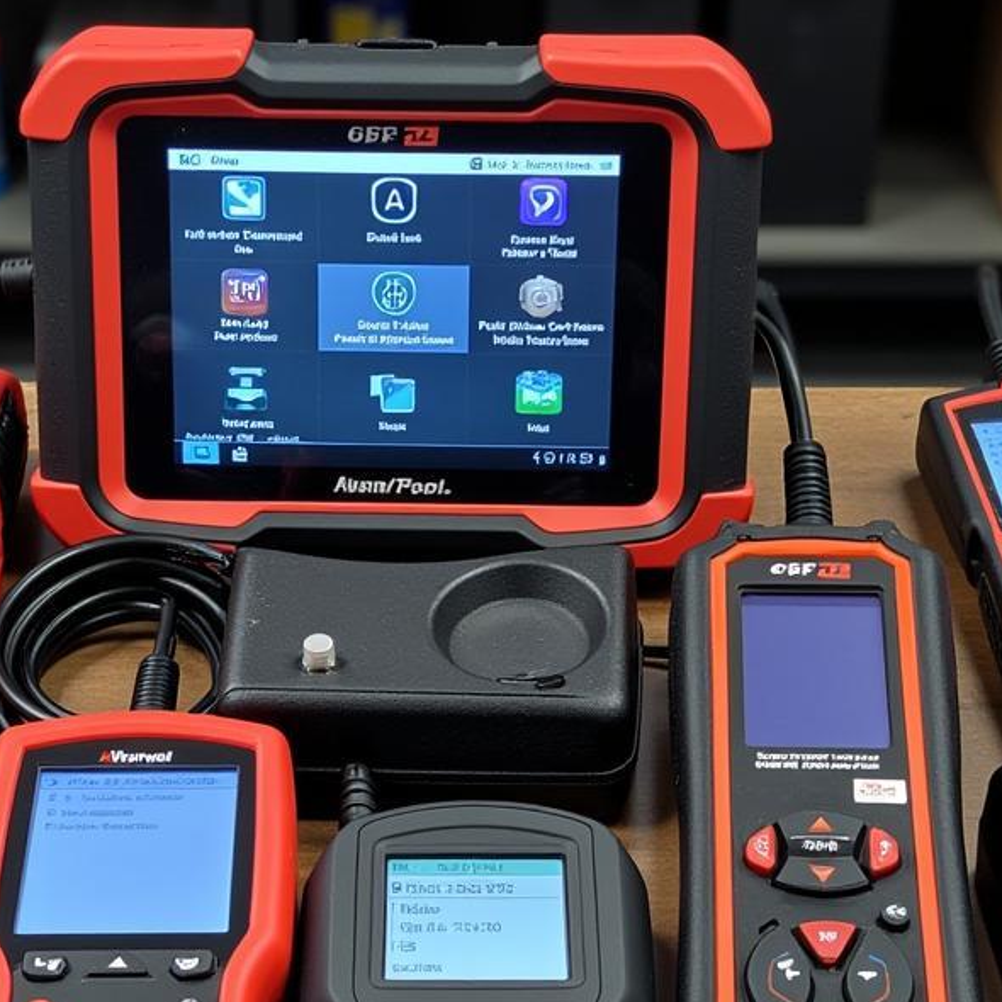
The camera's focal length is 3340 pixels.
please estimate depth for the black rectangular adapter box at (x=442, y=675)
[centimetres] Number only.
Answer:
115.8
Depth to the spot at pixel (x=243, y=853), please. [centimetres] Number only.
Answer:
108.2
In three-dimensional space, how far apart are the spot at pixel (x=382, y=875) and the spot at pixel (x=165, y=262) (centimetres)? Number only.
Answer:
26.4
